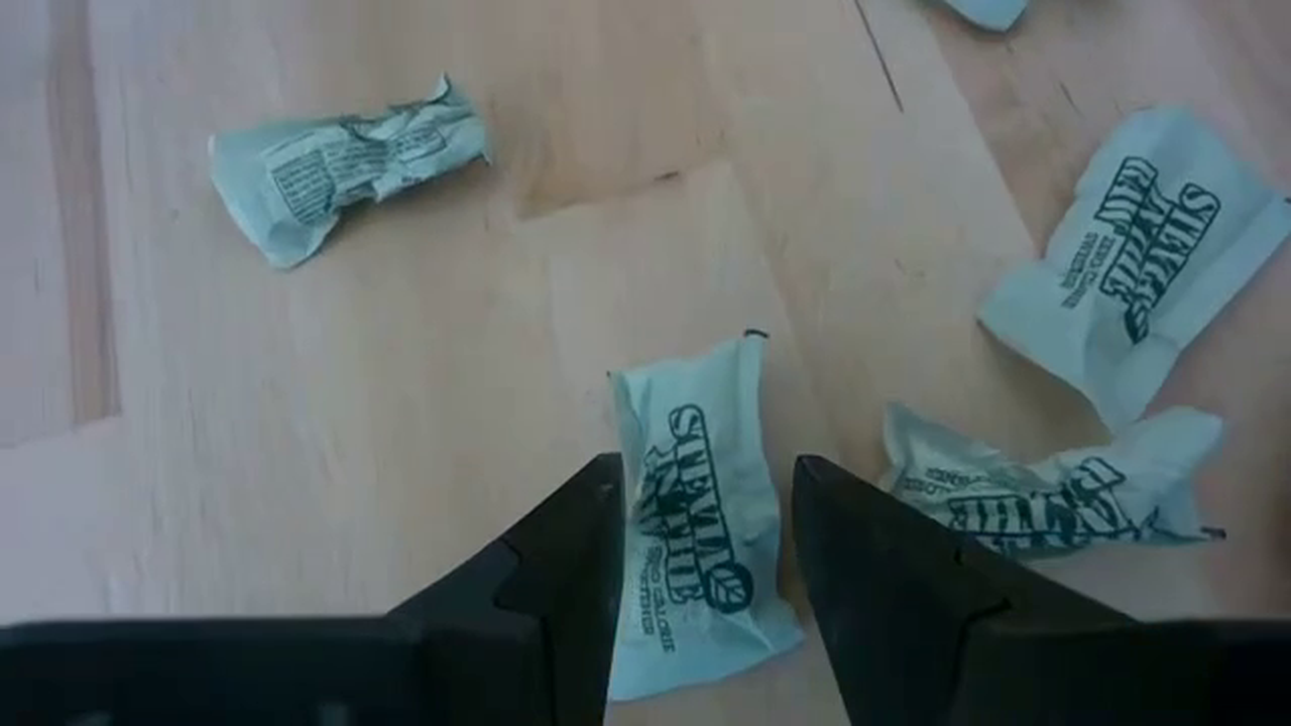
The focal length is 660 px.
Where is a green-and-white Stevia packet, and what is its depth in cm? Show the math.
Position in the image: (698, 513)
Edge pixels: (668, 359), (707, 681)
Span in the image = √((707 - 668)² + (681 - 359)²) = 324 px
Physical span ≈ 5.1 cm
Distance from the camera = focal length × physical span / span in the image = 660 × 5.1 / 324 = 10.4 cm
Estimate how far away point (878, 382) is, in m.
0.11
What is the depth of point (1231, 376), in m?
0.11
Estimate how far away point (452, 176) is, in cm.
13.2
